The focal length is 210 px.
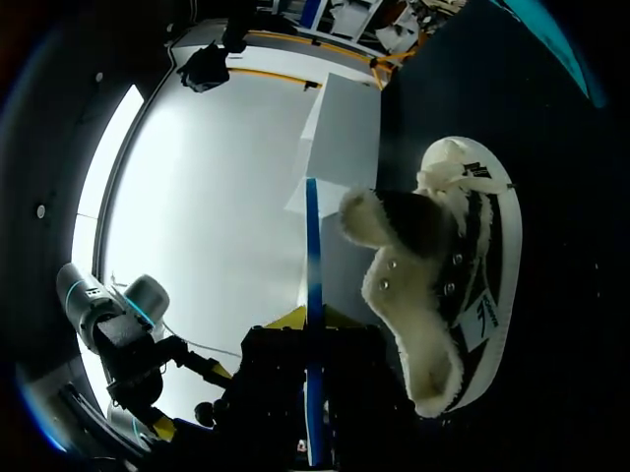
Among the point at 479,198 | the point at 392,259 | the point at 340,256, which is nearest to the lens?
the point at 479,198

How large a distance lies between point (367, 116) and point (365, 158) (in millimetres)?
110

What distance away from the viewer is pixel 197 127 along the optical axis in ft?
4.48

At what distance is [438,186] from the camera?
0.13m

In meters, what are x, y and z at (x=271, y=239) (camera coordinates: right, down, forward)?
(-0.330, 0.042, 1.506)

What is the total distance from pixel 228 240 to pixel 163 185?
2.400 ft

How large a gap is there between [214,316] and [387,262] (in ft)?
5.22

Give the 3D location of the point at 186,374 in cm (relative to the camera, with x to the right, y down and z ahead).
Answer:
(-109.3, 118.5, 119.7)

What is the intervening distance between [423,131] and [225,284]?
151.9cm

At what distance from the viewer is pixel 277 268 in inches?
59.50

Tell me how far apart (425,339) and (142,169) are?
201.3cm

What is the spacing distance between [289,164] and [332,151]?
49.29 inches

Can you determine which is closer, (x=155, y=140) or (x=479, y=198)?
(x=479, y=198)

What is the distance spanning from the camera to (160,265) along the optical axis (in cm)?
129.1

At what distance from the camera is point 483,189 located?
10.8 centimetres

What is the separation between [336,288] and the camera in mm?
499

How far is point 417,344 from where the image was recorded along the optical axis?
14.1 cm

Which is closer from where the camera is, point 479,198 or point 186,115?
point 479,198

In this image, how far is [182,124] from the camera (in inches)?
52.41

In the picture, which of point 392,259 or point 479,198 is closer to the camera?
point 479,198

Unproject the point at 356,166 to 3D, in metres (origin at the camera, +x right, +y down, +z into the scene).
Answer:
(0.079, -0.130, 0.386)

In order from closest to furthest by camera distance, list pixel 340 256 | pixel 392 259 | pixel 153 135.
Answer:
pixel 392 259
pixel 340 256
pixel 153 135

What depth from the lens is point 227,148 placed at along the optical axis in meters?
1.43
